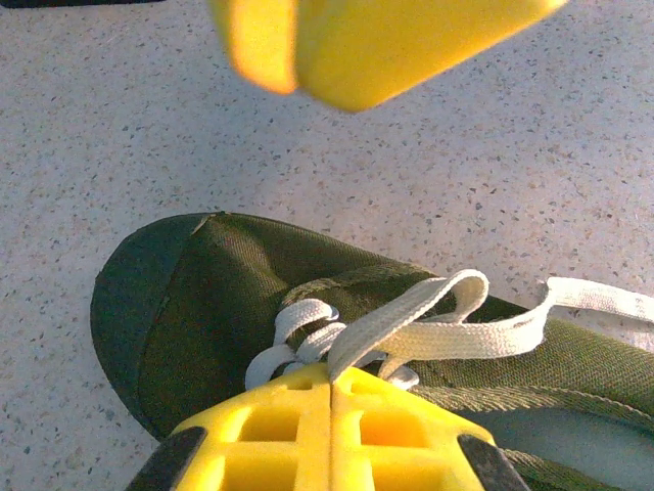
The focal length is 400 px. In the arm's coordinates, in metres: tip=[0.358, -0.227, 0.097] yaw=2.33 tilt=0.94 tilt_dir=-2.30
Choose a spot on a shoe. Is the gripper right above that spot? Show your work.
Shoe: at (212, 304)
Going straight down, the gripper lands at: (357, 414)
Gap right in the picture: about -0.053 m
Gap up in the picture: about 0.036 m
Picture right, in the arm's axes = (cos(yaw), sin(yaw)) = (cos(2.33), sin(2.33)) = (-0.688, 0.725)
Picture up, in the arm's axes = (-sin(yaw), cos(yaw)) = (-0.725, -0.688)
Move = gap right * picture right + gap up * picture up = -0.053 * (-0.688, 0.725) + 0.036 * (-0.725, -0.688) = (0.010, -0.063) m
Target = tip + move = (0.358, -0.227) + (0.010, -0.063) = (0.368, -0.290) m
Length of the move = sqrt(0.010^2 + (-0.063)^2) = 0.064 m
Lined up (within 0.02 m)? 0.064 >= 0.02, so no
